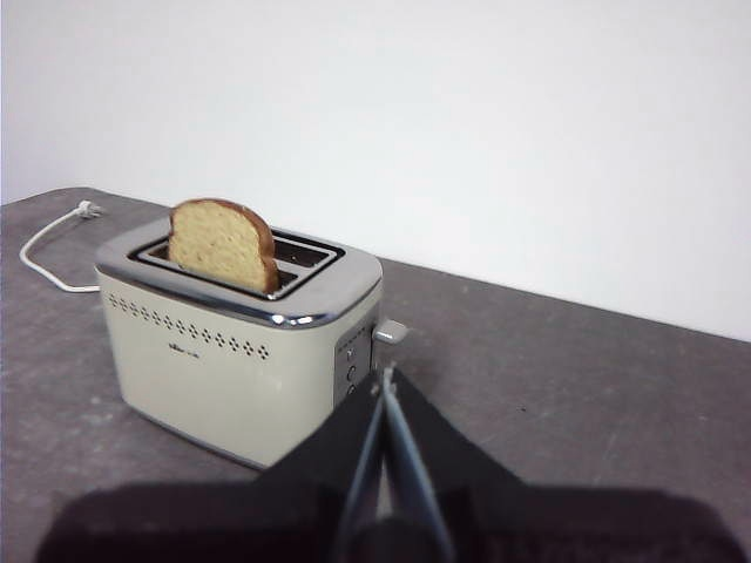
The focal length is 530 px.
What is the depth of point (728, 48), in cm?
61.5
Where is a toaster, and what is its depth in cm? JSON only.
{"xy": [238, 368], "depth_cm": 42.2}
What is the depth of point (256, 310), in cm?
39.7
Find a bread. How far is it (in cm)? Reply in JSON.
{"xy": [220, 239], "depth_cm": 44.9}
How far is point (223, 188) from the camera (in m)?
0.967
